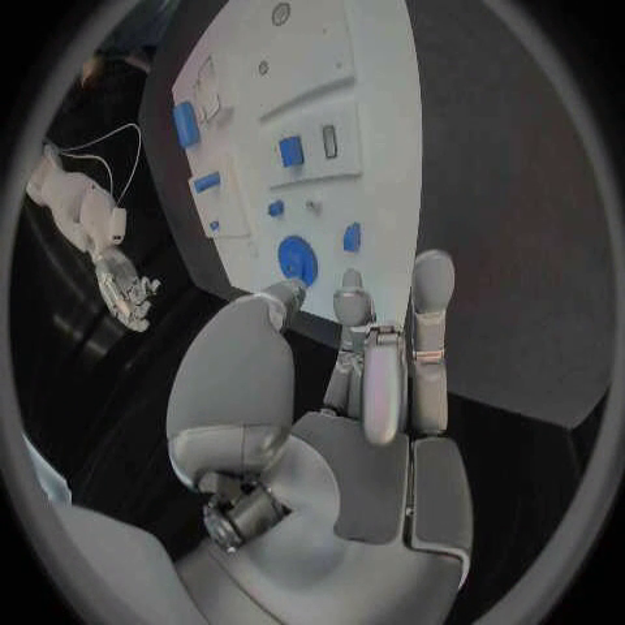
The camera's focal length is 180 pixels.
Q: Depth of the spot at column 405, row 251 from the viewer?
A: About 6.0 in
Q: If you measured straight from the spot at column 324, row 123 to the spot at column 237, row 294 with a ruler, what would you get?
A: About 13.5 in
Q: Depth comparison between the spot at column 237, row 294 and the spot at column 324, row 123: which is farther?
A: The spot at column 237, row 294
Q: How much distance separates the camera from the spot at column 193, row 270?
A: About 18.8 in
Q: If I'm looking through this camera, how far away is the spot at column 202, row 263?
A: About 16.4 in
